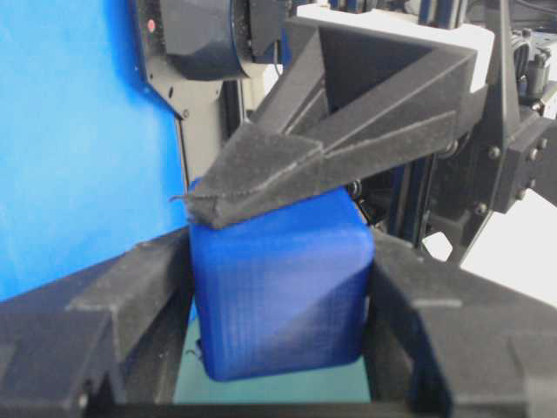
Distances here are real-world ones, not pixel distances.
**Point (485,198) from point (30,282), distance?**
about 36 cm

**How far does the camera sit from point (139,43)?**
about 51 cm

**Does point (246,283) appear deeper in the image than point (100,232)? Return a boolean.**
false

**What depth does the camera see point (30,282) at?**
about 44 cm

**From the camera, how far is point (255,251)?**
about 11 cm

